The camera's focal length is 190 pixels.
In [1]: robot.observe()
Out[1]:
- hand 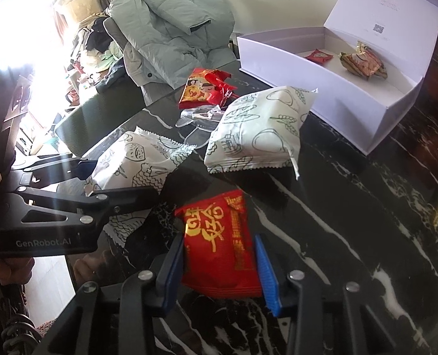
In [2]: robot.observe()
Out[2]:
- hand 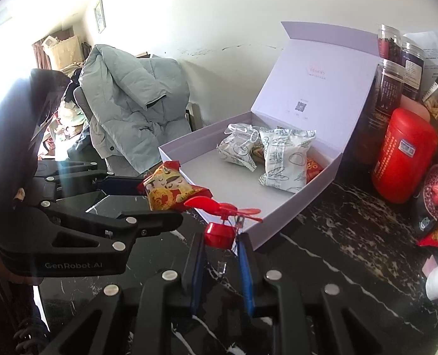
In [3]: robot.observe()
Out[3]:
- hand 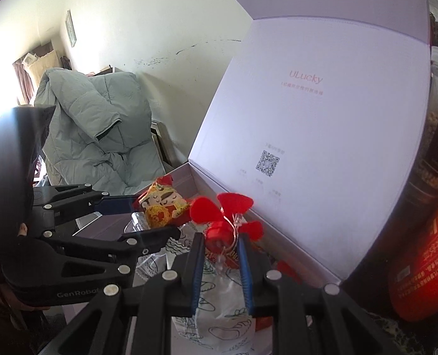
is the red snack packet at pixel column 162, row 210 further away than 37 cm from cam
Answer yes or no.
no
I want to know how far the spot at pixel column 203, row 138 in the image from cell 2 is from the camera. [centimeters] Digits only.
37.3
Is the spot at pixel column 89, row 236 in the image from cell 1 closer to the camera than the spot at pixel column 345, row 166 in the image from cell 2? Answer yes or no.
yes
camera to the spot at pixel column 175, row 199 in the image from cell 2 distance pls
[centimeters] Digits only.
15.0
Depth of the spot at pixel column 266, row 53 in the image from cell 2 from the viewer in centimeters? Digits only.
51.1
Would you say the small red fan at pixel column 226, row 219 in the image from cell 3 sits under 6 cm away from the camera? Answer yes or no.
no
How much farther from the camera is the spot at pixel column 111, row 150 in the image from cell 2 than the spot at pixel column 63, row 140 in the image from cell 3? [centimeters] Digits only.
24.0
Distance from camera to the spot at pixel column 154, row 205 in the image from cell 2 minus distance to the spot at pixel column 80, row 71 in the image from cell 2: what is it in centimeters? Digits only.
-134.0
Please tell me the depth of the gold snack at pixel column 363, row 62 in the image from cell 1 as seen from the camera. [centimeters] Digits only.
19.2
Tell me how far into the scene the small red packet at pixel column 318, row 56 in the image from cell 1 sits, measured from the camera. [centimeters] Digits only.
25.9
